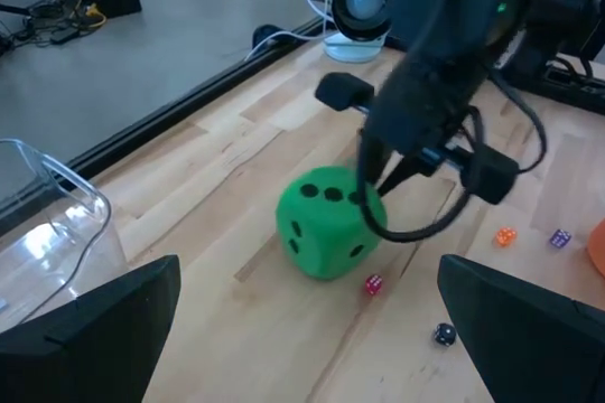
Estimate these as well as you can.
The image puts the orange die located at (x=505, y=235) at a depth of 38 centimeters.
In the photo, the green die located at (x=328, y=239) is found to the right of the gripper.
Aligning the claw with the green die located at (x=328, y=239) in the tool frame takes 3 centimeters to the right and 7 centimeters down.
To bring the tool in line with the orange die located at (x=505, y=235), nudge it right.
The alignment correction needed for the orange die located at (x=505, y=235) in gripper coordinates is 23 centimeters to the right and 10 centimeters down.
